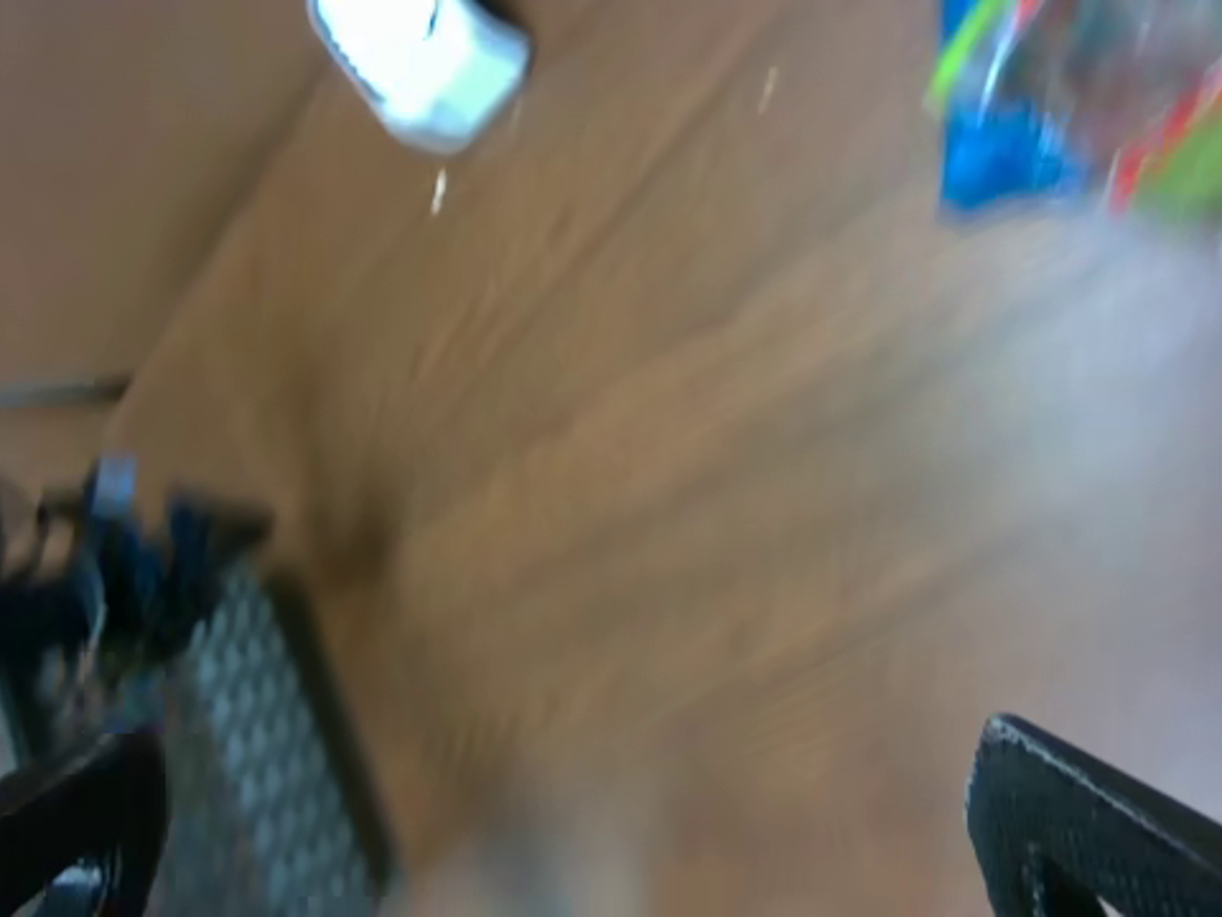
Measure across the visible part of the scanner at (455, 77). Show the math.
True span ≈ 11.6 cm
Opposite edges: (350, 77), (525, 77)
Span in pixels = 525 - 350 = 175 px
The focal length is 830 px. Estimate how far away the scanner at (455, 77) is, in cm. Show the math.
Distance from the camera = focal length · true span / span in pixels = 830 · 11.6 / 175 = 55.0 cm
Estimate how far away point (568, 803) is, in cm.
61.0
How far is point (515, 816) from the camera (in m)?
0.65
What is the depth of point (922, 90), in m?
0.38
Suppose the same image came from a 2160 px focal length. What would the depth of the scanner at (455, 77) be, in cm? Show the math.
Distance from the camera = focal length · true span / span in pixels = 2160 · 11.6 / 175 = 143.2 cm
